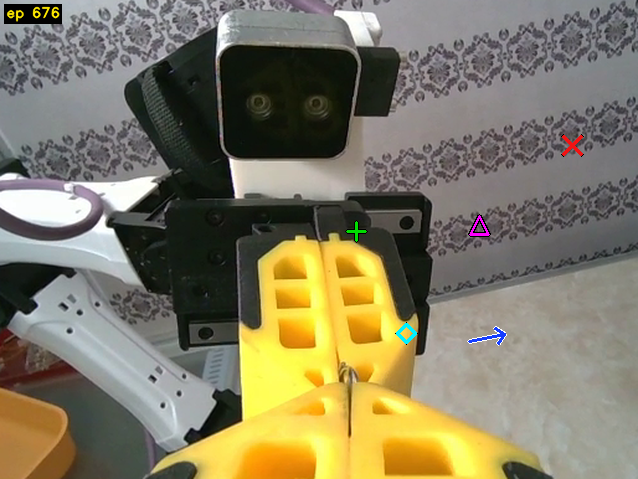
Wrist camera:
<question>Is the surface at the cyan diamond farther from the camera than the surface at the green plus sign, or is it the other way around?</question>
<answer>The surface at the green plus sign</answer>
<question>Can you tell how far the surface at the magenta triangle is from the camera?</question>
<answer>30.4 inches</answer>
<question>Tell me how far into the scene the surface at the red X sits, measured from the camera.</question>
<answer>27.6 inches</answer>
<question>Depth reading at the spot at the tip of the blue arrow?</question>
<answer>26.6 inches</answer>
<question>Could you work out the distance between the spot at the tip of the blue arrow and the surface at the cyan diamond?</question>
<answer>23.9 inches</answer>
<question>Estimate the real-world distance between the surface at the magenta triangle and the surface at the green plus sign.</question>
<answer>26.1 inches</answer>
